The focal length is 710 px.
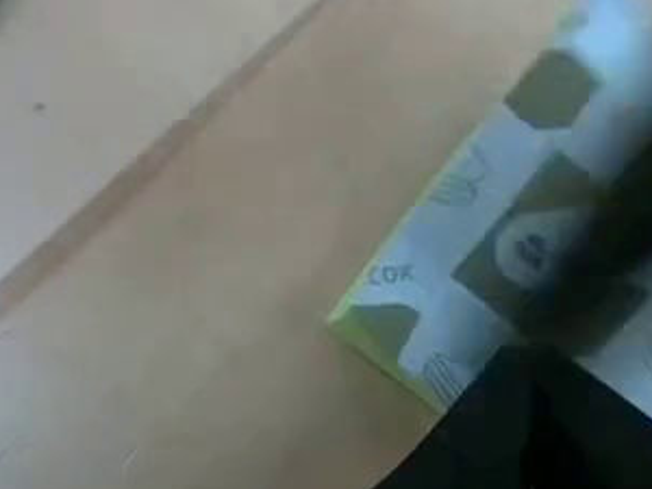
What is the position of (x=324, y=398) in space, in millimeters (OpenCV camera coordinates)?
(0, 20, 92)

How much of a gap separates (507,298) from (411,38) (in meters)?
0.045

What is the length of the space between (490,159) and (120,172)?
0.176ft

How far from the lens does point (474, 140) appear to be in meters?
0.111

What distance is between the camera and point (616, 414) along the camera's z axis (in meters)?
0.075

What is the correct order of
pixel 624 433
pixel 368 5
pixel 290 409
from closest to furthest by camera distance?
pixel 624 433 < pixel 290 409 < pixel 368 5

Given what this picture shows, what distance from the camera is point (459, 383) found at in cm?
9.8

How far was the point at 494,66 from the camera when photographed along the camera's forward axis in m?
0.117

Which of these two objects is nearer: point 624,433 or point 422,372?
point 624,433

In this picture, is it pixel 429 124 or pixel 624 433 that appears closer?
pixel 624 433

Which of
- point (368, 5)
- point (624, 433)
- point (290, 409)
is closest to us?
point (624, 433)

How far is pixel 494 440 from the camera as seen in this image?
71mm

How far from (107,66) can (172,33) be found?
0.010 m

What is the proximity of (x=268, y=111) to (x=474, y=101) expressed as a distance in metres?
0.034

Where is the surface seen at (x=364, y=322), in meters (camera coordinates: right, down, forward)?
(0.005, 0.011, 0.097)

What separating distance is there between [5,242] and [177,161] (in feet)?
0.072

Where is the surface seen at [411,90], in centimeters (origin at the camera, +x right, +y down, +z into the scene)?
(1.4, -2.4, 11.1)

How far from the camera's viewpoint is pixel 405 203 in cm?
10.4

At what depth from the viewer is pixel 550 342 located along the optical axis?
0.333 feet

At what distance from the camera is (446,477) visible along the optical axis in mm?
63

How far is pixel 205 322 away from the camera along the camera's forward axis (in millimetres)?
91

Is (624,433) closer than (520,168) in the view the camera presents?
Yes
